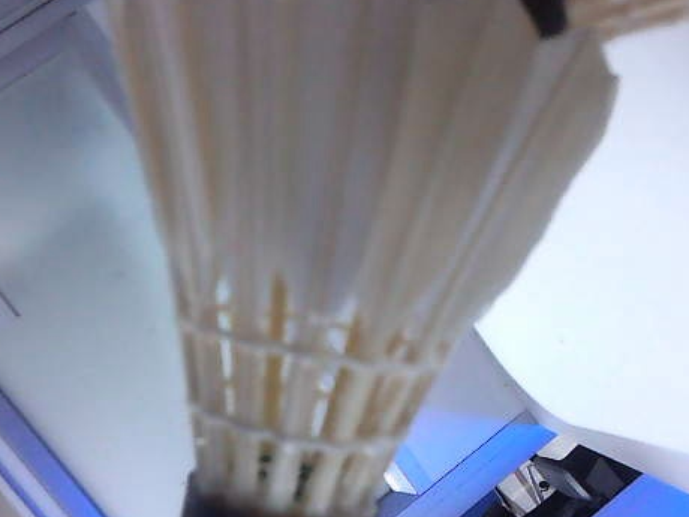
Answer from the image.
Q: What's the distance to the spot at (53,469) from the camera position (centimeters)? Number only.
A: 62.2
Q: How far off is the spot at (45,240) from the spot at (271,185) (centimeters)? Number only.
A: 64.0
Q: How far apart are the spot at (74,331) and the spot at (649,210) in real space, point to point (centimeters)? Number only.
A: 56.5
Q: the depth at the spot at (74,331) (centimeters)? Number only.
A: 64.6
